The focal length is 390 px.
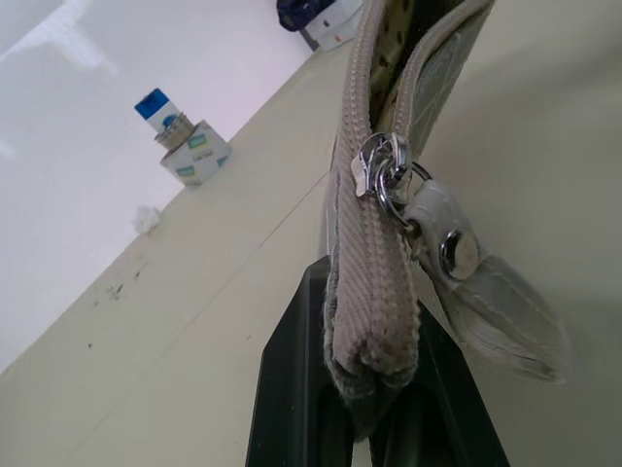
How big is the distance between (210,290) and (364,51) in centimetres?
25.7

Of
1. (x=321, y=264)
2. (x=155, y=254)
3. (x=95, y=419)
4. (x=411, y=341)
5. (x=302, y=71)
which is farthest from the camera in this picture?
(x=302, y=71)

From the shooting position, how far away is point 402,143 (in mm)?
68

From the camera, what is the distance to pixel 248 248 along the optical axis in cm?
31.1

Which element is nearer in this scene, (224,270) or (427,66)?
(427,66)

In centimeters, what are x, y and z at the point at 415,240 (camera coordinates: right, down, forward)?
(1.8, 0.1, 6.6)

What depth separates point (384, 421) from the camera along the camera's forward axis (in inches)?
2.50

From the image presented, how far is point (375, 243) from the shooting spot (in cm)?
6.2

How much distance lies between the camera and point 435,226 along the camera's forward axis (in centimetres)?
6.5

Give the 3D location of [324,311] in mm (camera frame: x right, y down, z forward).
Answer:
(2, 14, 69)

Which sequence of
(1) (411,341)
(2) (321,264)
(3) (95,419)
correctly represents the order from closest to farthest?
(1) (411,341) → (2) (321,264) → (3) (95,419)

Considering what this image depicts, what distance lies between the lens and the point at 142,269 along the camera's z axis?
46.7 centimetres

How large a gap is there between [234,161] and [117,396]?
318 mm

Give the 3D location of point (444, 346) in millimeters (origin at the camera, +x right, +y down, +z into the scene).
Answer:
(23, 19, 66)

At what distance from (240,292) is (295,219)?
0.224 feet

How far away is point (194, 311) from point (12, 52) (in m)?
0.589

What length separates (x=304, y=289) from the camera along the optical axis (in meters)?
0.075

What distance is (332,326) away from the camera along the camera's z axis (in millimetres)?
65

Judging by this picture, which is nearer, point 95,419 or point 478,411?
point 478,411

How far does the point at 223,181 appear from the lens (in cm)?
49.0

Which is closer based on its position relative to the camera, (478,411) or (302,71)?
(478,411)

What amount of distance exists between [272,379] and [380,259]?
0.086 ft

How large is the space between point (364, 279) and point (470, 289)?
25 mm
